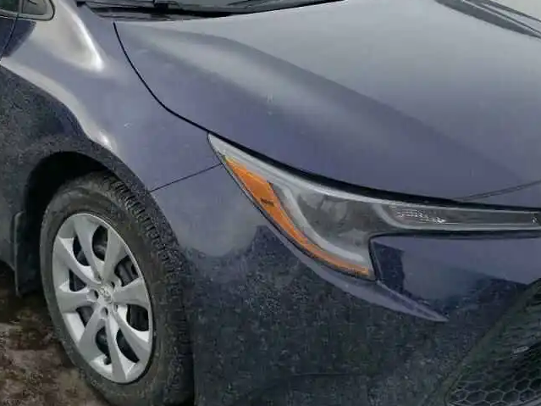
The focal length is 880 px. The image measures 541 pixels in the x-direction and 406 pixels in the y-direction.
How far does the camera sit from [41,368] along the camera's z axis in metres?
2.74

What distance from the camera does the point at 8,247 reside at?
8.91ft

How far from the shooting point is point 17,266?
2705mm

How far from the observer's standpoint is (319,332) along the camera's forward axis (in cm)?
197

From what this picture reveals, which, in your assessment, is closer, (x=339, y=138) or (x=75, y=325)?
(x=339, y=138)

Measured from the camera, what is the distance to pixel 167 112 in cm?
216

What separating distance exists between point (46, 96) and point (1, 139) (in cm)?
28

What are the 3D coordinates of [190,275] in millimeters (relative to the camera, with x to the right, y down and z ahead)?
(-190, 168, 2084)

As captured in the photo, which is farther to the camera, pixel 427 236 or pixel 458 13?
pixel 458 13

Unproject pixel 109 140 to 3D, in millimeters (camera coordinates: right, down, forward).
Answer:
(-407, -158, 2207)

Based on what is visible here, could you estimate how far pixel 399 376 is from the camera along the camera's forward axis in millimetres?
1979

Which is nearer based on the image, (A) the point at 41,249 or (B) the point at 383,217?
(B) the point at 383,217

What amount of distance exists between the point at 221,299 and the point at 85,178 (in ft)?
1.86

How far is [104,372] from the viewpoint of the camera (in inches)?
98.0

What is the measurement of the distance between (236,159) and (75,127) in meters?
0.52

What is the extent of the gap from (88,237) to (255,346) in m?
0.63

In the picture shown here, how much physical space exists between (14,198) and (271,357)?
3.36ft

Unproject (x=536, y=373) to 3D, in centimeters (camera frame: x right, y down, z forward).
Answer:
(62, 40, 217)

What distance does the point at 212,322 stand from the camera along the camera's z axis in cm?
209

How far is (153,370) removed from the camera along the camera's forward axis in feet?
7.54

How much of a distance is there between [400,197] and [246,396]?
1.96 ft
